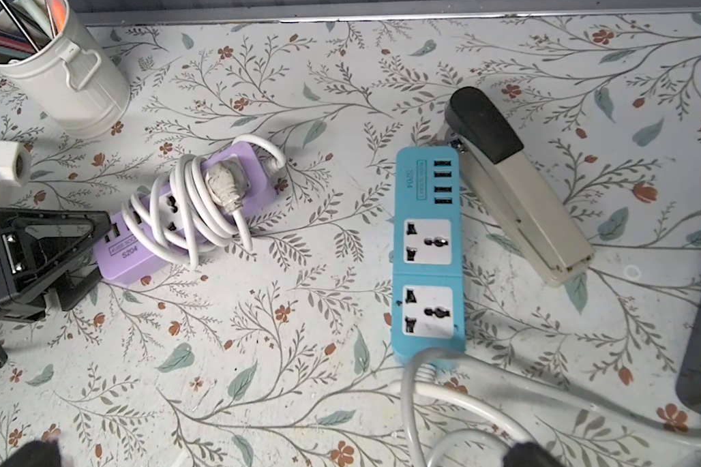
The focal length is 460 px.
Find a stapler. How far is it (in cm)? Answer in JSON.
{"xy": [535, 221], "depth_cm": 31.9}
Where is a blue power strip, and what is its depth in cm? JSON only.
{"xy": [426, 216], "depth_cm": 35.0}
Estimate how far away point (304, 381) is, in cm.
35.2
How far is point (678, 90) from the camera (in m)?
0.372
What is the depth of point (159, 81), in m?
0.527
